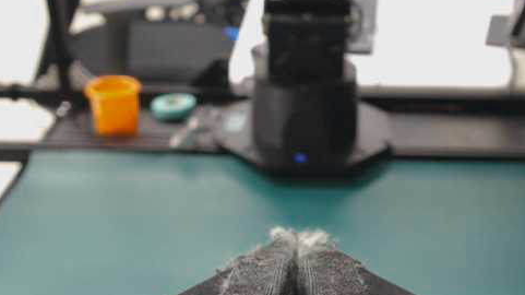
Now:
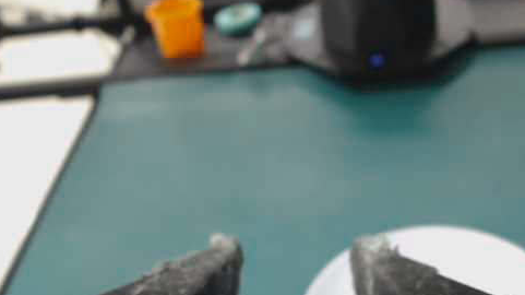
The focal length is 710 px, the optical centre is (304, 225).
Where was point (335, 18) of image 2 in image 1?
[266, 115]
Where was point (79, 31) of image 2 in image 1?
[14, 99]
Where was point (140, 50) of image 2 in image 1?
[73, 124]
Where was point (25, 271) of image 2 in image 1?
out of view
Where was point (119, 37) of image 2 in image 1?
[55, 109]
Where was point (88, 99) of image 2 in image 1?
[16, 165]
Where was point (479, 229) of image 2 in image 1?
out of view
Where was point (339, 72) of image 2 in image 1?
[265, 165]
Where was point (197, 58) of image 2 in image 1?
[129, 137]
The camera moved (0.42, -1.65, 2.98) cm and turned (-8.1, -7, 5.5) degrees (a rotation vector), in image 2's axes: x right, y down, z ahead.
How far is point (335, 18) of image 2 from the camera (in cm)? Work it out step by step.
In image 1: (266, 115)
Lens distortion: small
Corrected for the turn = (266, 115) rotated by (8.1, 7, -5.5) degrees = (337, 9)
Disparity in y = 9 - 18 = -9 px, too small to triangulate
Depth ≈ 72.1 cm
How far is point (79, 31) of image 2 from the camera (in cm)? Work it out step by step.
In image 1: (14, 99)
Lens distortion: small
Corrected for the turn = (14, 99) rotated by (8.1, 7, -5.5) degrees = (88, 24)
Disparity in x = 88 - 79 = 9 px, too small to triangulate
Depth ≈ 91.0 cm
